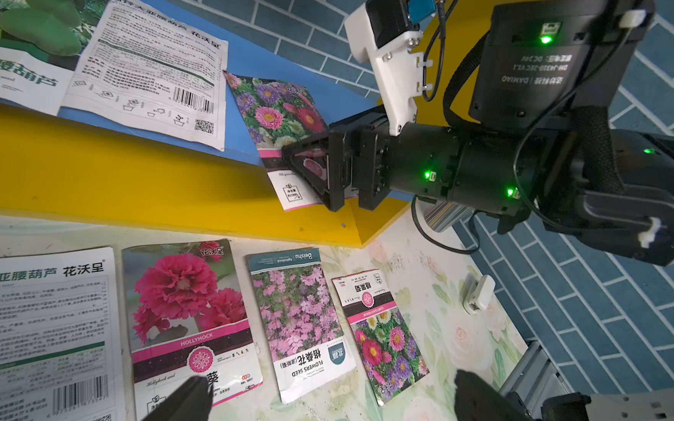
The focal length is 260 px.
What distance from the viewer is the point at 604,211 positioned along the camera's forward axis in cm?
14.5

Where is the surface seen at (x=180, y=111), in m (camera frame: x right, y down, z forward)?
(-0.137, -0.080, 0.229)

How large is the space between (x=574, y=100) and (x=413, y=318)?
37.6 cm

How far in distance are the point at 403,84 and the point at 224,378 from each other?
0.31m

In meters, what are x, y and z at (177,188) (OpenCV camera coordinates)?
(-0.210, -0.026, 0.337)

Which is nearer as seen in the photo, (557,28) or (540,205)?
(557,28)

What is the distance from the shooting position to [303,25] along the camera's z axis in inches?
21.84

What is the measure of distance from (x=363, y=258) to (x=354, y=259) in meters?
0.02

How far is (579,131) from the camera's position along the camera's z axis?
0.502ft

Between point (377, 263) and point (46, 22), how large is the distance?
0.46 metres

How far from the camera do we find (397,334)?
401 mm

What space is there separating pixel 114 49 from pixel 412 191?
0.28 m

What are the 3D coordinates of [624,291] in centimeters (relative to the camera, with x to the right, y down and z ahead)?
(56.8, 15.0, 51.1)

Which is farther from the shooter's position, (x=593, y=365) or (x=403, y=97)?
(x=593, y=365)

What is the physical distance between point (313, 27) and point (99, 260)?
545mm

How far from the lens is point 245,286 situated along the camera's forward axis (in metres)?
0.32

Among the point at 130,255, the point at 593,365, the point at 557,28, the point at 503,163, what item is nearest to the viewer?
the point at 557,28

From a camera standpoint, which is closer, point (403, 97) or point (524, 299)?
point (403, 97)

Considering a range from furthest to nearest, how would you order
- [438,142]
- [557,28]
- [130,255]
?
[130,255] → [438,142] → [557,28]

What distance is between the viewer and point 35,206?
24.9 cm

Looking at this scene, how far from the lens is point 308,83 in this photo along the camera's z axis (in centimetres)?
38.5

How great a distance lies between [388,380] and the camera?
351mm

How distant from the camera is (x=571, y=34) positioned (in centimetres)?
13.2
